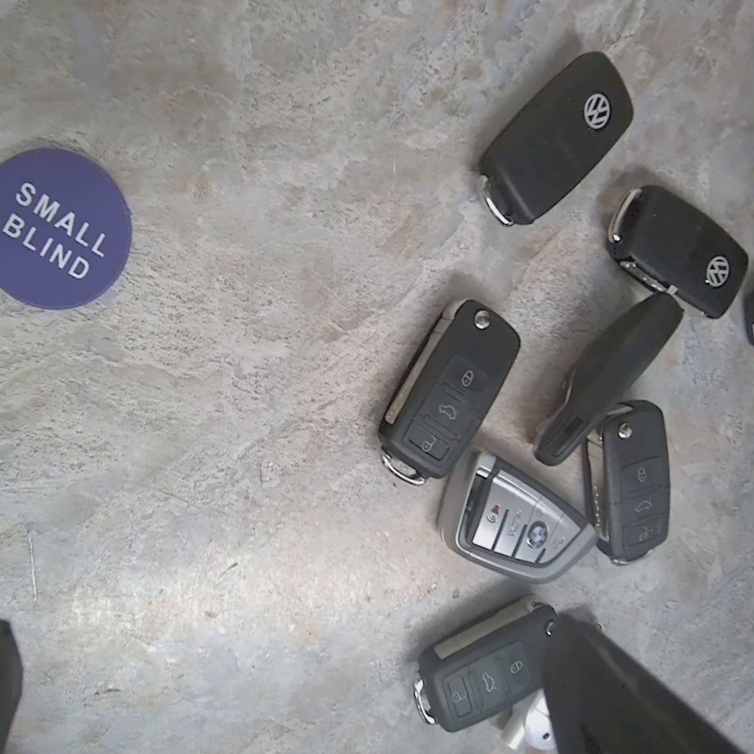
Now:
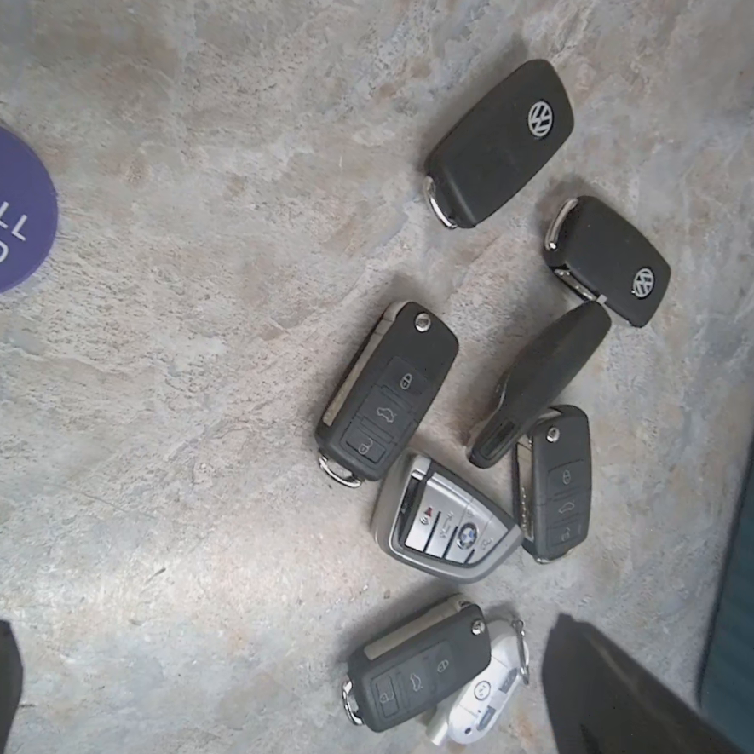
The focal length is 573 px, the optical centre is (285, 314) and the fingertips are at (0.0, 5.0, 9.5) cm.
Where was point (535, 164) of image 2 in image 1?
[594, 156]
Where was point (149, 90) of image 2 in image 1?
[211, 112]
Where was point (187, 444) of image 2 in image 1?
[254, 443]
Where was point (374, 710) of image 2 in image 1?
[447, 710]
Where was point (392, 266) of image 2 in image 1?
[449, 265]
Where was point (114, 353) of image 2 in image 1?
[185, 358]
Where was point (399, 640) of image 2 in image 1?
[469, 639]
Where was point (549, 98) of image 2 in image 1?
[605, 89]
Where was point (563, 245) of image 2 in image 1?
[628, 237]
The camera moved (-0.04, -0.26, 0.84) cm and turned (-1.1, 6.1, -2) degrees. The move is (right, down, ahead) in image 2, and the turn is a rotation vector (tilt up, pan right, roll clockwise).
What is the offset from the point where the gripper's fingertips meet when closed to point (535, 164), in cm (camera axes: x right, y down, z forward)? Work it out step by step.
Same point in image 1: (594, 156)
Lens distortion: small
Without the rotation = (594, 156) rotated by (1.1, -6.1, 2) degrees = (526, 162)
Disparity in x = 526 - 535 = -9 px, too small to triangulate
Estimated depth ≈ 21.8 cm
Right of the camera ≈ 9.6 cm
Down from the camera ≈ -5.4 cm
From the fingertips = (right, down, depth) - fingertips = (9.6, -5.4, 21.8) - (0.0, 5.0, 9.5) = (9.6, -10.4, 12.3) cm
Between the fingers? no
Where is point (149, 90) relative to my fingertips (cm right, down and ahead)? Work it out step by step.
Same point in image 1: (211, 112)
Lens distortion: small
Without the rotation = (211, 112) rotated by (1.1, -6.1, 2) degrees = (155, 92)
Disparity in x = 155 - 149 = 6 px, too small to triangulate
Estimated depth ≈ 17.7 cm
Right of the camera ≈ -4.2 cm
Down from the camera ≈ -6.5 cm
From the fingertips = (right, down, depth) - fingertips = (-4.2, -6.5, 17.7) - (0.0, 5.0, 9.5) = (-4.2, -11.5, 8.2) cm
Between the fingers? no
